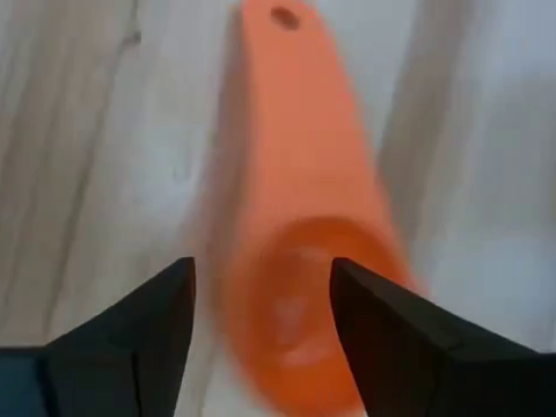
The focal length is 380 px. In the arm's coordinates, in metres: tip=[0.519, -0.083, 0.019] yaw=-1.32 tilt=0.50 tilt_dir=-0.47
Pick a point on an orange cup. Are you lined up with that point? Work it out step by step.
Orange cup: at (305, 266)
Where the gripper would land: (266, 275)
Error right in the image ≈ 0.013 m
Error up in the image ≈ 0.002 m
Image right, in the arm's axes = (cos(yaw), sin(yaw)) = (cos(-1.32), sin(-1.32)) = (0.248, -0.969)
Image up, in the arm's axes = (-sin(yaw), cos(yaw)) = (0.969, 0.248)
Move = error right × image right + error up × image up = 0.013 × (0.248, -0.969) + 0.002 × (0.969, 0.248) = (0.005, -0.012) m
Goal = tip + move = (0.519, -0.083) + (0.005, -0.012) = (0.524, -0.095) m
Length of the move = √(0.005² + (-0.012)²) = 0.013 m
Lined up (within 0.02 m)? 0.013 < 0.02, so yes
